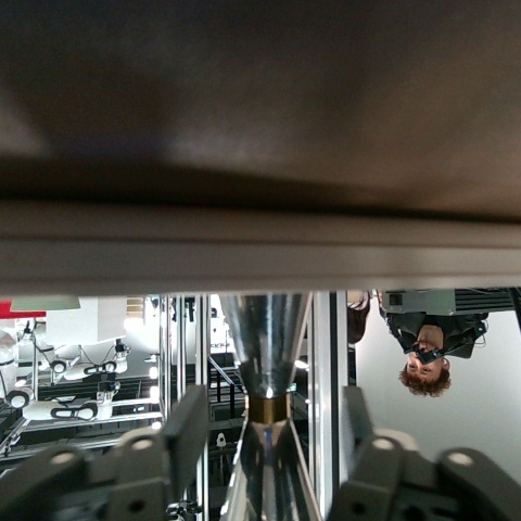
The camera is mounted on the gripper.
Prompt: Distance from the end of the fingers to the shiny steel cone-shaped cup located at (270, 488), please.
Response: 3.5 cm

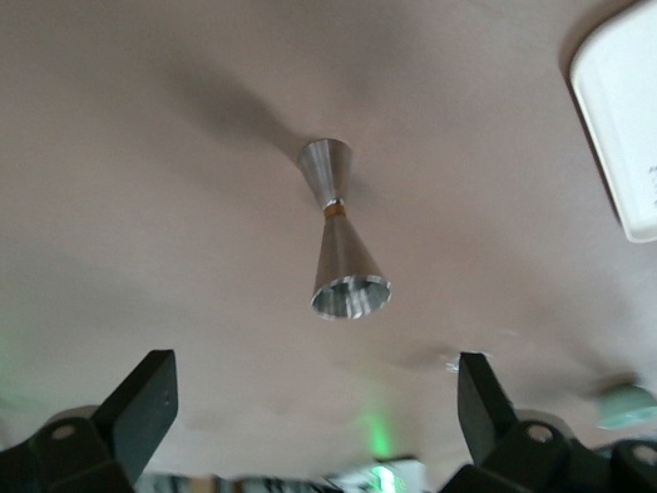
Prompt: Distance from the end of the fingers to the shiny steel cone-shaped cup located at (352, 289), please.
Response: 12.6 cm

